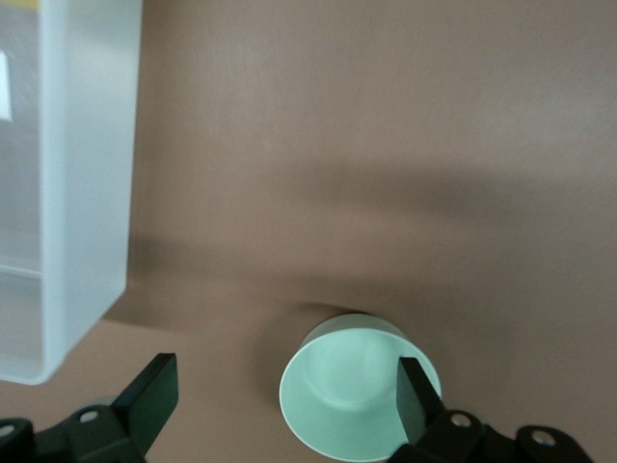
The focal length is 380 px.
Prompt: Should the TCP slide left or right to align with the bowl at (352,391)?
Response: Right

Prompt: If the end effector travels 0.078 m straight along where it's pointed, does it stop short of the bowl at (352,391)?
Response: Yes

